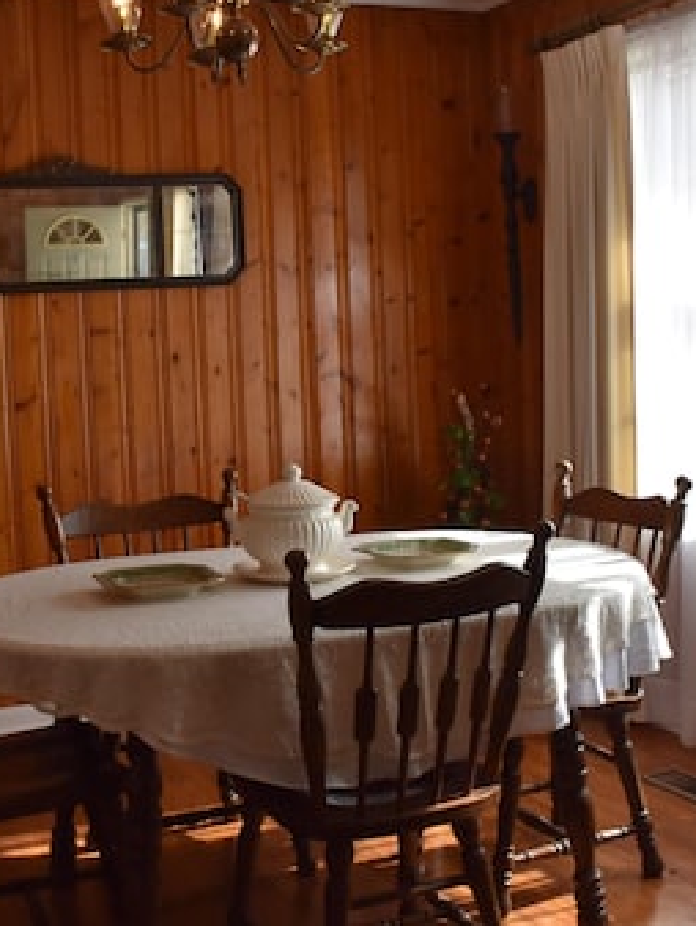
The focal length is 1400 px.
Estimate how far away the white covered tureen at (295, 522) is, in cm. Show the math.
Edges: (233, 522), (355, 522)
Physical size ≈ 24.7 cm
Size in pixels = 355 - 233 = 122 px
Depth = focal length · physical size / size in pixels = 1400 · 24.7 / 122 = 283.4 cm
